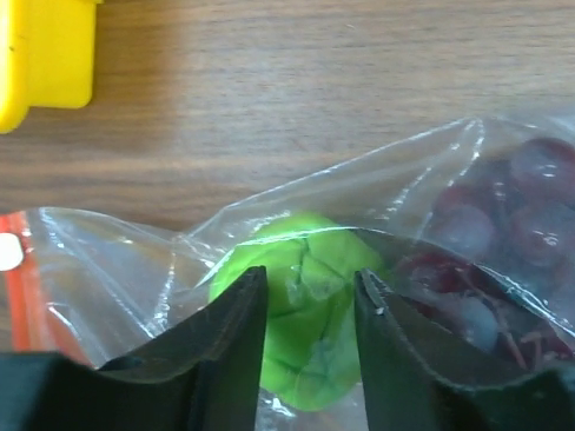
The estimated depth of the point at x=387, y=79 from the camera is 19.1 cm.
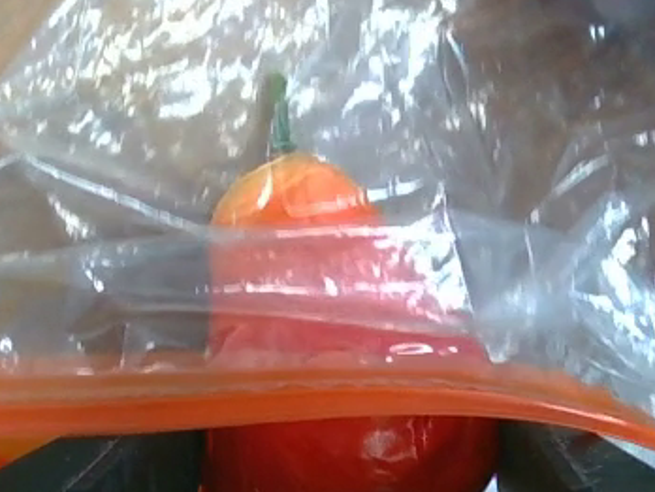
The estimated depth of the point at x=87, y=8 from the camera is 15.8 cm.
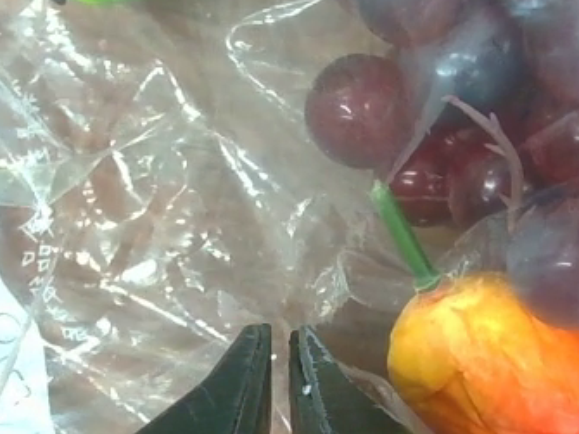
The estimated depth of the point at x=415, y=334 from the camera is 10.9 cm.
